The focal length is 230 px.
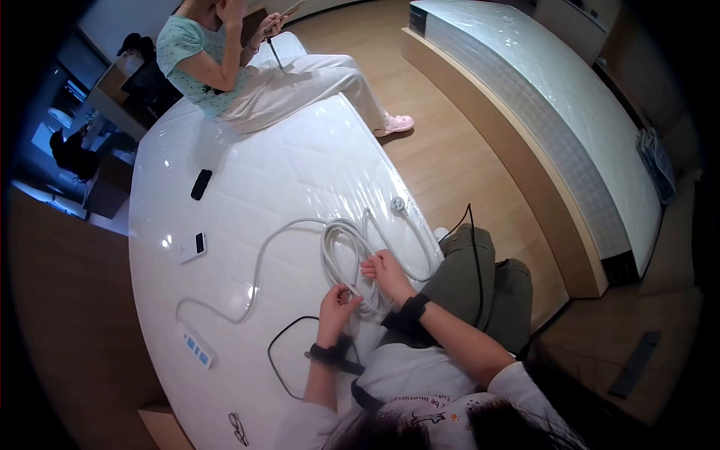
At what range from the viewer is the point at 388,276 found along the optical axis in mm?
400

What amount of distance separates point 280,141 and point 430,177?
2.267 feet

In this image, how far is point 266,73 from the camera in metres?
0.623

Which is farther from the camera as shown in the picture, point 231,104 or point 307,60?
point 307,60

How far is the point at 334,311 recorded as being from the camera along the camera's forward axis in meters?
0.404

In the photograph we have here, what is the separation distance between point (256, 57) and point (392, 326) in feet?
4.147

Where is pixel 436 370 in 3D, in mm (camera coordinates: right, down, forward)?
(135, 238, 334)

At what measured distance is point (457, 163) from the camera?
3.351ft

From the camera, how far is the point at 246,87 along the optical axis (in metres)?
0.584

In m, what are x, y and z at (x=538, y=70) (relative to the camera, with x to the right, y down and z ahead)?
(0.816, -0.742, 0.589)

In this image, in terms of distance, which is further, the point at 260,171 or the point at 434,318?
the point at 260,171

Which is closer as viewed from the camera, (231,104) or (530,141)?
(231,104)

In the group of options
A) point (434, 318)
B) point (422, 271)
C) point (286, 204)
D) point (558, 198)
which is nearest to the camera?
point (434, 318)

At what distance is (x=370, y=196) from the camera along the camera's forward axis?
556 millimetres

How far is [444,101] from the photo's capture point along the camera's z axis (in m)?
1.141

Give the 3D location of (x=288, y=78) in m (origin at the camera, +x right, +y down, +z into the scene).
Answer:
(-0.231, -0.511, 0.605)

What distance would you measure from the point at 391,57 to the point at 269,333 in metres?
1.780

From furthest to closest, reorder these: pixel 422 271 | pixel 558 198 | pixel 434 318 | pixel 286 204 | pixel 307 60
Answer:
pixel 558 198 > pixel 307 60 > pixel 286 204 > pixel 422 271 > pixel 434 318

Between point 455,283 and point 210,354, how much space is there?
684 millimetres

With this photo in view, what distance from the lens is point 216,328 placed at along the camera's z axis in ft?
1.728

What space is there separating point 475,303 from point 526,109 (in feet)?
3.047

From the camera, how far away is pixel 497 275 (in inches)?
19.93

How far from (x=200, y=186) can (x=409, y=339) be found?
2.504 feet
